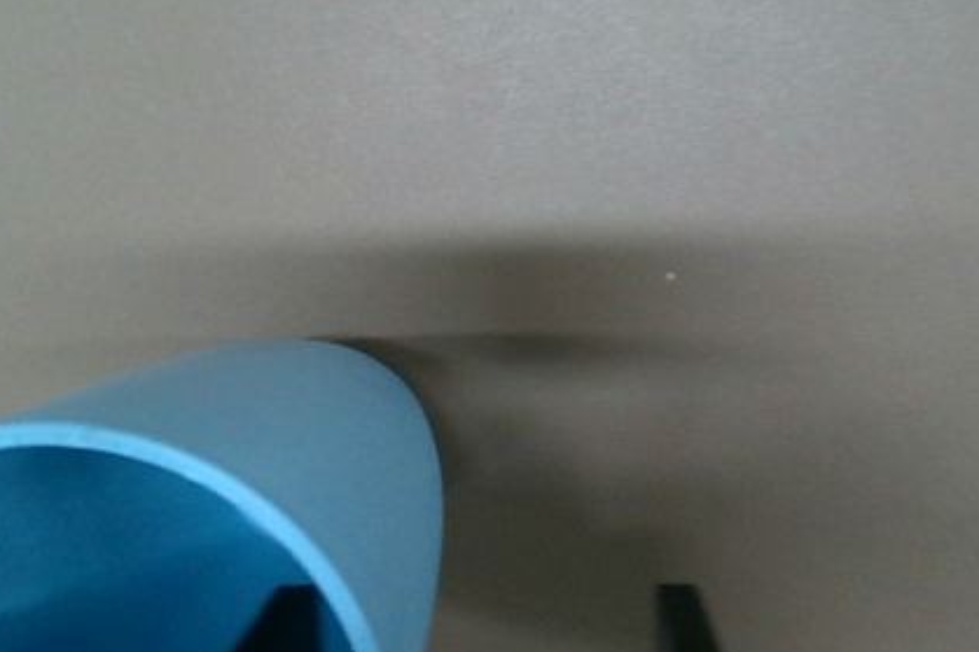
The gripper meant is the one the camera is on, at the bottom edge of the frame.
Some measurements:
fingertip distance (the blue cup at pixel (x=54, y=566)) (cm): 7.9
